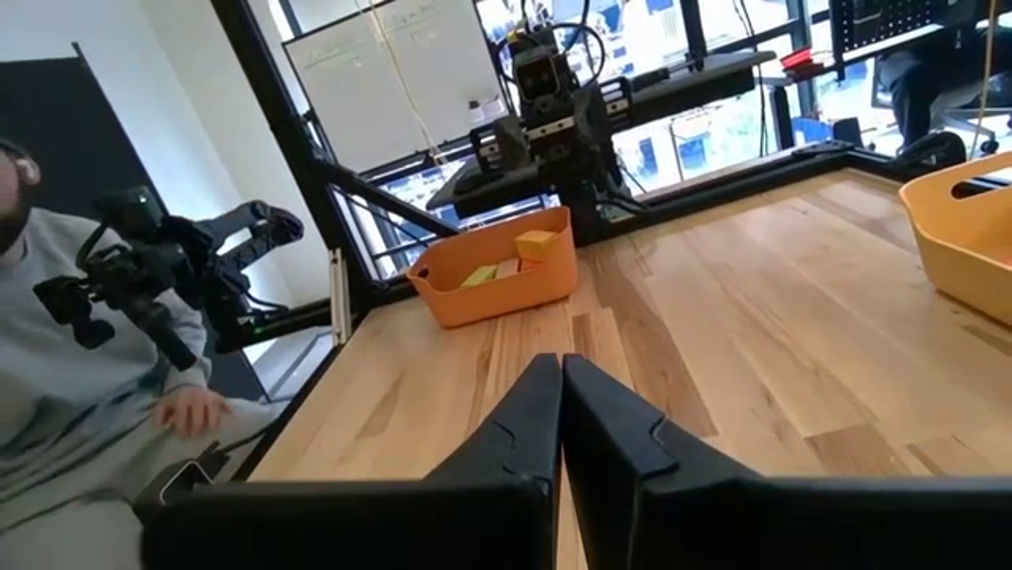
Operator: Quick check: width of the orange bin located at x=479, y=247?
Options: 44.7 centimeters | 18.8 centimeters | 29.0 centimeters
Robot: 18.8 centimeters
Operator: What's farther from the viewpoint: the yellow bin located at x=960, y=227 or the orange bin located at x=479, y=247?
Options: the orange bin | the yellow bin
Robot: the orange bin
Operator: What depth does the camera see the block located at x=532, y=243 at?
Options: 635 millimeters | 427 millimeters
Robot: 635 millimeters
